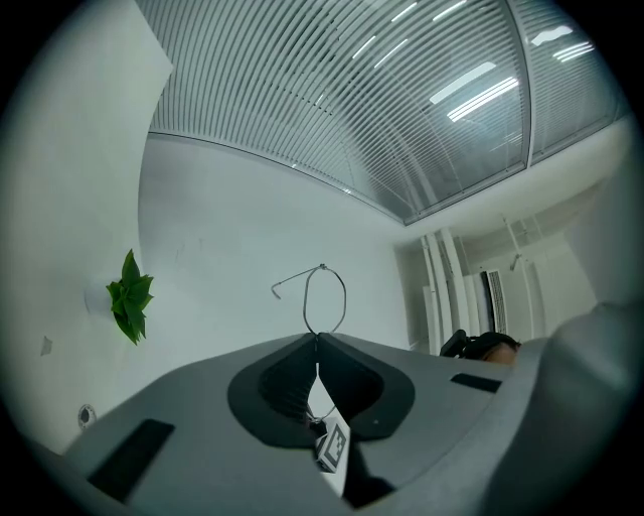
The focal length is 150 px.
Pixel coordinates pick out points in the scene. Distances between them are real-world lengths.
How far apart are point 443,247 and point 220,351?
6.300 ft

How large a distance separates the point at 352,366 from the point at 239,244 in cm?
71.9

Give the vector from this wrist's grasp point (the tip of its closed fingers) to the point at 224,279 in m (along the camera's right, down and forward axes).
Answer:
(-0.420, 0.039, 0.465)

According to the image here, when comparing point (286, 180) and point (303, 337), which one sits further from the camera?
point (286, 180)

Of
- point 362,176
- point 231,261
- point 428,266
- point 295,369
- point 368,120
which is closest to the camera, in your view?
point 295,369

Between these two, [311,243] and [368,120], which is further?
[311,243]

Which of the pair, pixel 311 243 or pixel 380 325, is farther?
pixel 380 325

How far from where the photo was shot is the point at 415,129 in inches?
18.30

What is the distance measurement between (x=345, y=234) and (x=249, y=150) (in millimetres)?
842

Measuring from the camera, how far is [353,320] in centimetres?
96.2

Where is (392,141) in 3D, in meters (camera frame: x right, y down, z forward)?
(0.308, -0.509, 0.535)

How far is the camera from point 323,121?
17.72 inches

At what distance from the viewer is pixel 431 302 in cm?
131.4

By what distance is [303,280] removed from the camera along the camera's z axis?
81.6 centimetres

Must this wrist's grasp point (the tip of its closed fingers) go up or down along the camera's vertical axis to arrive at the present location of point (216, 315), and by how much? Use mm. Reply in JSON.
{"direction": "down", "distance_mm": 179}

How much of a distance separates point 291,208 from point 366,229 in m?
0.682

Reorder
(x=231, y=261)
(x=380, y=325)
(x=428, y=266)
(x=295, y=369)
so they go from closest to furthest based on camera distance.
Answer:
(x=295, y=369) → (x=231, y=261) → (x=380, y=325) → (x=428, y=266)

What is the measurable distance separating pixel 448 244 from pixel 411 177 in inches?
36.26

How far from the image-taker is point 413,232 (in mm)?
1363

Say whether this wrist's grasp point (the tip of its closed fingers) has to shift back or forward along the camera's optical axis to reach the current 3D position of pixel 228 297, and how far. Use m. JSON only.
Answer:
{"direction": "forward", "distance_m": 0.455}

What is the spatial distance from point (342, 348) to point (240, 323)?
0.641 metres

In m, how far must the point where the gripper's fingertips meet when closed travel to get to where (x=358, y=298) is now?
1.003

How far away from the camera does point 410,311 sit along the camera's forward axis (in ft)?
5.111

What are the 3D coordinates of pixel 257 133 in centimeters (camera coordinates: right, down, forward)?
(-25.0, -47.6, 46.0)

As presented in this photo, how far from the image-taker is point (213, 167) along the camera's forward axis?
0.526 m

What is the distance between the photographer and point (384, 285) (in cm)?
132.3

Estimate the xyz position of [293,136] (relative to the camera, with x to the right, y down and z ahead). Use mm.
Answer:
(-115, -477, 499)
